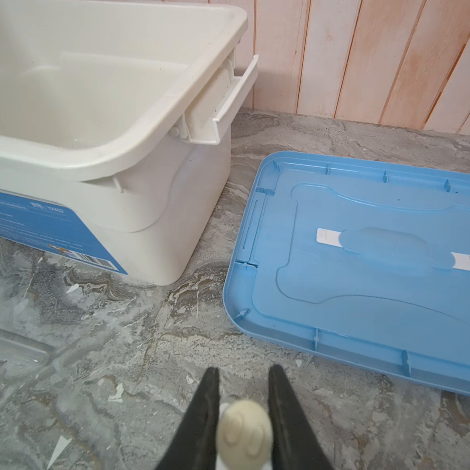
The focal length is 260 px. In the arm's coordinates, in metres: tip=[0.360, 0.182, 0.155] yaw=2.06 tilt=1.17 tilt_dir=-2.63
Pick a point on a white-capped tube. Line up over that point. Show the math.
White-capped tube: at (243, 427)
Going straight down, the gripper lands at: (249, 425)
Error right in the image ~ 0.002 m
Error up in the image ~ -0.015 m
Image right, in the arm's axes = (cos(yaw), sin(yaw)) = (cos(2.06), sin(2.06)) = (-0.470, 0.883)
Image up, in the arm's axes = (-sin(yaw), cos(yaw)) = (-0.883, -0.470)
Move = error right * image right + error up * image up = 0.002 * (-0.470, 0.883) + (-0.015) * (-0.883, -0.470) = (0.012, 0.009) m
Target = tip + move = (0.360, 0.182) + (0.012, 0.009) = (0.372, 0.191) m
Length of the move = sqrt(0.012**2 + 0.009**2) = 0.015 m
Lined up before the move (within 0.02 m)? 0.015 < 0.02, so yes
